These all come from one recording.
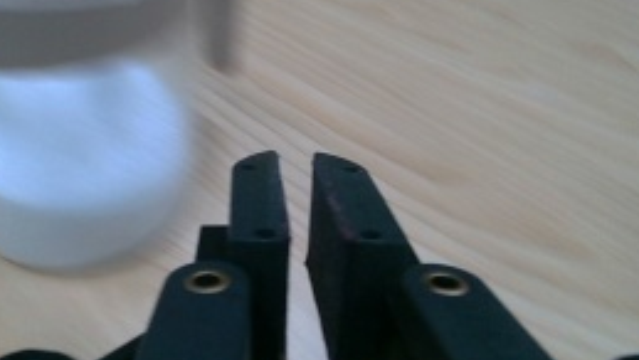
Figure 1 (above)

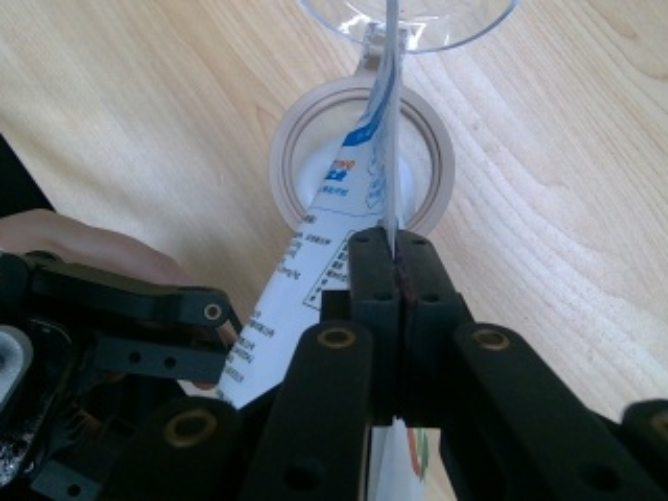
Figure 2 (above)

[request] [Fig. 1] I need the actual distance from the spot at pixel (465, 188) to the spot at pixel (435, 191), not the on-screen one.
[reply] 0.013 m
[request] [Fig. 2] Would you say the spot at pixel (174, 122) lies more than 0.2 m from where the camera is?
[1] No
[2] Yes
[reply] 2
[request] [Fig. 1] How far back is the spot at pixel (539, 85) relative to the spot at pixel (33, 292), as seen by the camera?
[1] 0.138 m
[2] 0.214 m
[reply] 1
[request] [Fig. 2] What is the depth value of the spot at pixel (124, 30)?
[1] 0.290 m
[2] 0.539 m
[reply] 1
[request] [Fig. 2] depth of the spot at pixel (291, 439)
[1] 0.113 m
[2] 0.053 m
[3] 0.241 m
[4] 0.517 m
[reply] 2
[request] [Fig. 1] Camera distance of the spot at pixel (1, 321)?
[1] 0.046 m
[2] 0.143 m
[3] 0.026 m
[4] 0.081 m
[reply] 2
